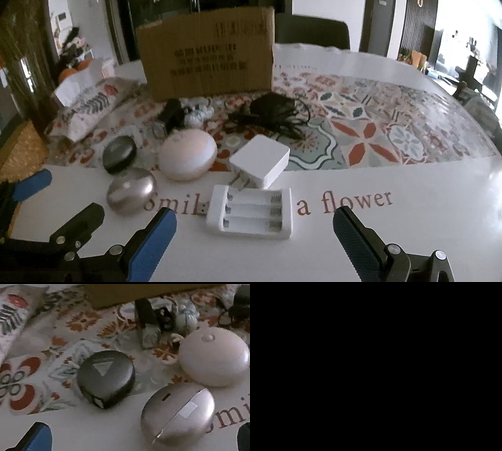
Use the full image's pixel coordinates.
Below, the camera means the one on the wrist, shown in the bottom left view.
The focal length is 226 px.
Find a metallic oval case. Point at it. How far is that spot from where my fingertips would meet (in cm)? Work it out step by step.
Where the fingertips would meet: pixel (144, 418), depth ≈ 13.1 cm
Metallic oval case: pixel (177, 418), depth ≈ 15.0 cm
Forward = object depth − fingertip depth = 15.0 − 13.1 = 1.9 cm
Right of the fingertips ≈ 2.2 cm
Down from the fingertips ≈ 0.5 cm
Total distance = √(forward² + right² + down²) = √(1.9² + 2.2² + 0.5²) = 2.9 cm
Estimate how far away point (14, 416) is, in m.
0.20
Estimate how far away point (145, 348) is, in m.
0.25
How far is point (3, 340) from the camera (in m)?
0.25
